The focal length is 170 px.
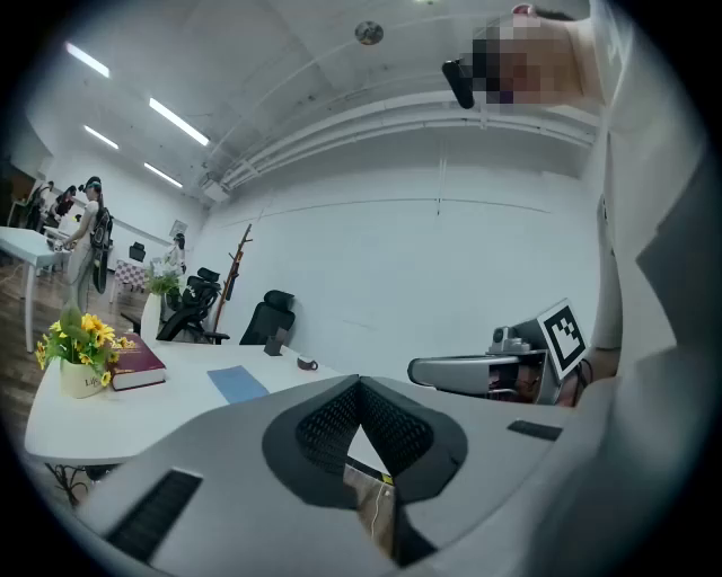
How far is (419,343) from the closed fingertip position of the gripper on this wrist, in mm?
1020

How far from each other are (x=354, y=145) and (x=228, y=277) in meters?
2.199

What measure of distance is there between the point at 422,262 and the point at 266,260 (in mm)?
1749

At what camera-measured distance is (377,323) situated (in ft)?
3.785

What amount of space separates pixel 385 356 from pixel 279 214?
2168mm

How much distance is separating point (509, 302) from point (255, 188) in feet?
13.649

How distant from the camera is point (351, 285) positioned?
51.60 inches

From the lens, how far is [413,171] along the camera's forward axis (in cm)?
136.1

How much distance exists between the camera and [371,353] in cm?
111.3

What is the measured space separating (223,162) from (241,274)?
2974 mm

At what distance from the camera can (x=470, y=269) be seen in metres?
0.992

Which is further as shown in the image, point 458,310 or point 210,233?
point 210,233

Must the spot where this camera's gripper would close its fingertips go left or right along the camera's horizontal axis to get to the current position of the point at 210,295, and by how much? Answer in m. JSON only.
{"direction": "left", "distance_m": 0.819}

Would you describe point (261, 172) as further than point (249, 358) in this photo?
Yes

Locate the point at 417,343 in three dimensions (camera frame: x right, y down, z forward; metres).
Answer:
(0.360, 0.354, 1.018)

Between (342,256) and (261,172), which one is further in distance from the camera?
(261,172)

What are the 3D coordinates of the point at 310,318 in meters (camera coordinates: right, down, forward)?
(-0.427, 0.261, 1.391)

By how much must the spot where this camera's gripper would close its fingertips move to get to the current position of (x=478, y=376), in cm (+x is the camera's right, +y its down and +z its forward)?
(9.2, 2.3, 0.7)

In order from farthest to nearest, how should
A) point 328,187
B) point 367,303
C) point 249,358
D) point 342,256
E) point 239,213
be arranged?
1. point 239,213
2. point 328,187
3. point 342,256
4. point 367,303
5. point 249,358

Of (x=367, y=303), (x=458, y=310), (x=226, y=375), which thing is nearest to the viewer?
(x=226, y=375)

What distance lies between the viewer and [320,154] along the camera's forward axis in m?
2.117

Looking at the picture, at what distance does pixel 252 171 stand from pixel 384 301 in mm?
2766

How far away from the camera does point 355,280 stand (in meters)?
1.308

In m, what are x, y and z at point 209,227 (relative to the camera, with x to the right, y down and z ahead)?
(-4.324, -1.730, 3.722)

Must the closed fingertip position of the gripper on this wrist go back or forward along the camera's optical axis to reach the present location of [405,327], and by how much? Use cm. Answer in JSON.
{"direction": "forward", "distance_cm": 96.3}

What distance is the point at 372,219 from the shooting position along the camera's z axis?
1.397 meters

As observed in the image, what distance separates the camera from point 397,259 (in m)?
1.213
